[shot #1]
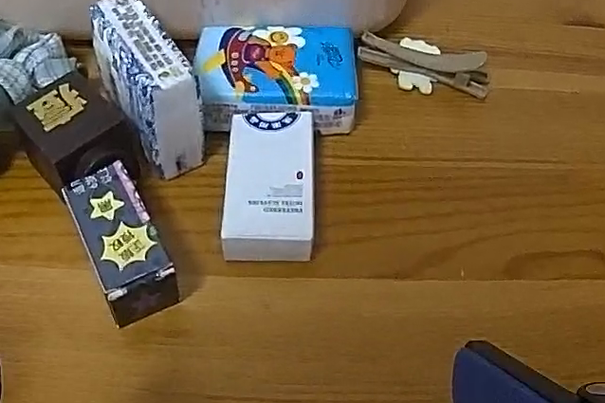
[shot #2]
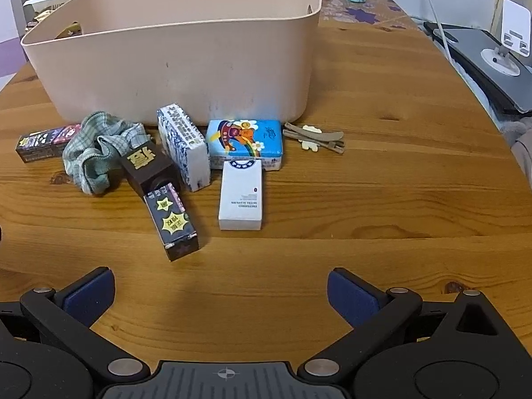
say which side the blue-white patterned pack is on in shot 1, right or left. left
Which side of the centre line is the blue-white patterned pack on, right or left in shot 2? left
